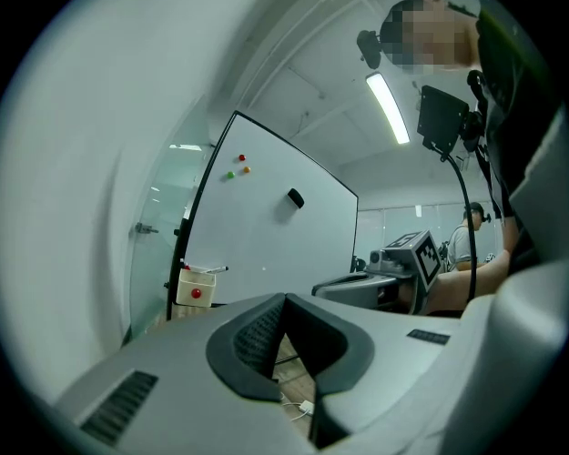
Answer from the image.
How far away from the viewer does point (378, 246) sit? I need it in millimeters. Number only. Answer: 2702
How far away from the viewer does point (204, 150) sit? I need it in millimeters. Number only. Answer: 1625
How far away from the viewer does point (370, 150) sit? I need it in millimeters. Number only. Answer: 2765
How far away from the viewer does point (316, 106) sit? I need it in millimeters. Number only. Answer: 2016
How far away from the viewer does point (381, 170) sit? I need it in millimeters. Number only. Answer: 2884
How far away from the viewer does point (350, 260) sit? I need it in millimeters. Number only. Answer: 1079
